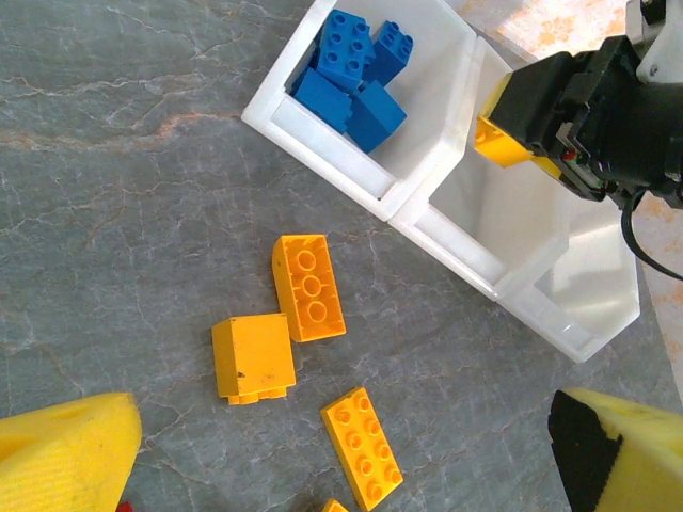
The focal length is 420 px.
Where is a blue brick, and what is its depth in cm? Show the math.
Location: (314, 91)
Edges: (298, 79), (348, 118)
Span in the image = sqrt((348 - 298)^2 + (118 - 79)^2) = 63 px
Actual span ≈ 4.3 cm
Distance from the camera = focal length * actual span / span in the image = 420 * 4.3 / 63 = 28.7 cm
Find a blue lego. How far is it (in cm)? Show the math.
Location: (378, 116)
Edges: (353, 97), (387, 135)
Span in the image = sqrt((387 - 353)^2 + (135 - 97)^2) = 51 px
Actual span ≈ 3.8 cm
Distance from the camera = focal length * actual span / span in the image = 420 * 3.8 / 51 = 31.3 cm
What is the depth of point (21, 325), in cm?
18.8
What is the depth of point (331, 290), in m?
0.261
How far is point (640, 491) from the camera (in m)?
0.065
